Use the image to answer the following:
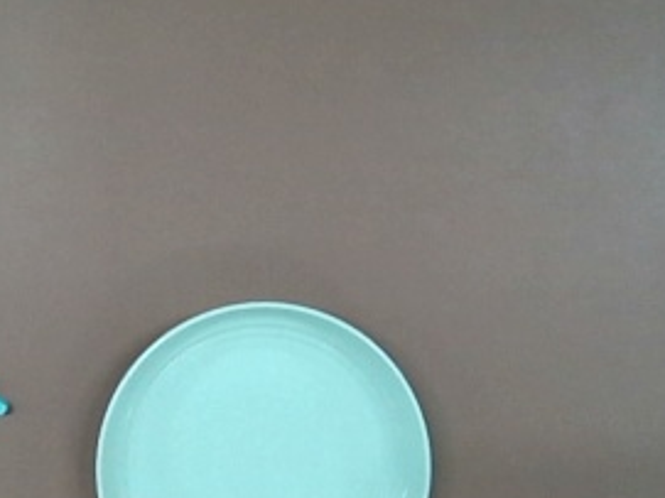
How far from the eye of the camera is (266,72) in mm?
589

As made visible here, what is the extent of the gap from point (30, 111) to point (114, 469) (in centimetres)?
22.4

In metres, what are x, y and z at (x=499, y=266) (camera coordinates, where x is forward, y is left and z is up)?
(0.605, -0.101, -0.011)

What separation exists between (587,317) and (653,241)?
6.3 cm

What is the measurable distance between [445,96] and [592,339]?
0.18 metres

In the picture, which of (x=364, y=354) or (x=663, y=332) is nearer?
(x=364, y=354)

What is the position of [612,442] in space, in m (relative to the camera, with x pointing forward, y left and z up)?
(0.612, -0.172, -0.122)

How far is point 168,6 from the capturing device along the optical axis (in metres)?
0.58

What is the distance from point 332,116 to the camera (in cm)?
59.4

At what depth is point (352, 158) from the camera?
1.951 ft

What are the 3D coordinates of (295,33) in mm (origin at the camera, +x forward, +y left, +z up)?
(592, 24, 132)

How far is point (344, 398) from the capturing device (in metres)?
0.58

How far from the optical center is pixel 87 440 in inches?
22.31

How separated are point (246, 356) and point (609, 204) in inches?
9.62

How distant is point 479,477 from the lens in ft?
1.97

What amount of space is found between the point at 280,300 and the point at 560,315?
0.17 metres

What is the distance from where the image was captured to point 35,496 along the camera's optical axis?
1.841 ft

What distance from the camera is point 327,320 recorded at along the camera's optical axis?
56.6 cm

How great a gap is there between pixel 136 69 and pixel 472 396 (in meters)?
0.29

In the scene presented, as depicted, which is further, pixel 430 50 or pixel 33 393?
pixel 430 50
